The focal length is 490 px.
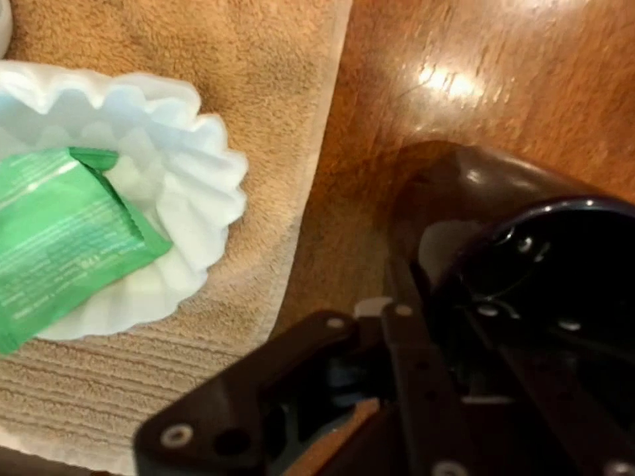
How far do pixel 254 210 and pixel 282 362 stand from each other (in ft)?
0.504

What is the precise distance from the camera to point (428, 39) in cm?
24.0

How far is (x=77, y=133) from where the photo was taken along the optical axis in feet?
0.760

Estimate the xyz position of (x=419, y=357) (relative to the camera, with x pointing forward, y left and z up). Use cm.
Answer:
(9.9, -2.1, -2.4)

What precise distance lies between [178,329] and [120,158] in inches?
3.90

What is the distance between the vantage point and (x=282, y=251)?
262 mm

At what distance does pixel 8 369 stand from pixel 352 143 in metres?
0.237

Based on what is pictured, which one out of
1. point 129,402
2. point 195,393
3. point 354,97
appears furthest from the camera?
point 129,402

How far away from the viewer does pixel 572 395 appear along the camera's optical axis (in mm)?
87

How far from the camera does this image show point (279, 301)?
0.277 m

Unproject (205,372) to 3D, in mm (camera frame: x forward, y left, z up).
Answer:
(288, 66, -80)

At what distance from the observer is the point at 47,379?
0.941ft

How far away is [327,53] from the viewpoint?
0.237 m

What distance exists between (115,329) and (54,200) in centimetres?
6.5

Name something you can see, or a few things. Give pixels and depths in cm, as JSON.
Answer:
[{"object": "green packet", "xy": [52, 231], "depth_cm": 22.5}]

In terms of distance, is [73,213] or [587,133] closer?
[73,213]

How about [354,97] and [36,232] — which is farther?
[354,97]

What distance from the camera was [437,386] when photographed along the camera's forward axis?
90 millimetres
